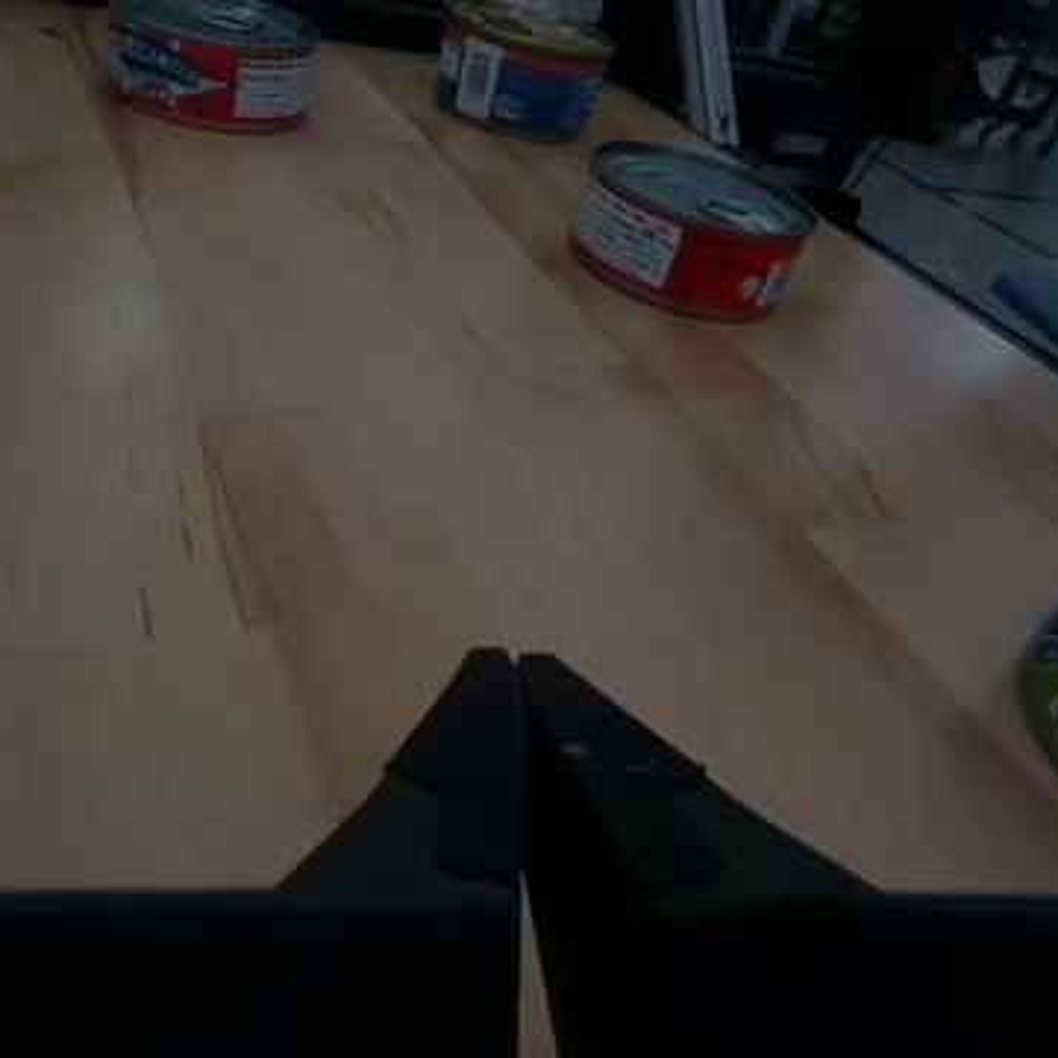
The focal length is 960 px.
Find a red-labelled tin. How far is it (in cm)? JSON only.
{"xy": [689, 236], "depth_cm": 31.4}
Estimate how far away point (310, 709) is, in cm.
16.0
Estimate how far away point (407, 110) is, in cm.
44.9
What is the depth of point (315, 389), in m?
0.240
